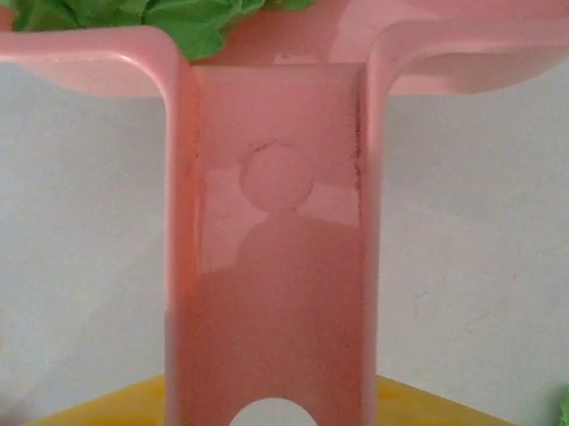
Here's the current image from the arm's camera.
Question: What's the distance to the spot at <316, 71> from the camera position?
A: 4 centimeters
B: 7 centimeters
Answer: B

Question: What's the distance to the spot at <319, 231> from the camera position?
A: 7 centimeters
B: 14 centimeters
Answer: A

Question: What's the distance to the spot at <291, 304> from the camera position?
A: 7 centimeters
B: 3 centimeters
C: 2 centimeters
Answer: A

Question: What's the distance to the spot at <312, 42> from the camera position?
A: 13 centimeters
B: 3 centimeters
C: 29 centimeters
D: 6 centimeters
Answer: A

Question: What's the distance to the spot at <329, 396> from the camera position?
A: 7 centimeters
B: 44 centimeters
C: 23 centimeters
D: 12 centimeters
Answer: A

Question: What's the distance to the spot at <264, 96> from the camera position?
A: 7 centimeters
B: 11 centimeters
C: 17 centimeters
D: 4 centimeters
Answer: A

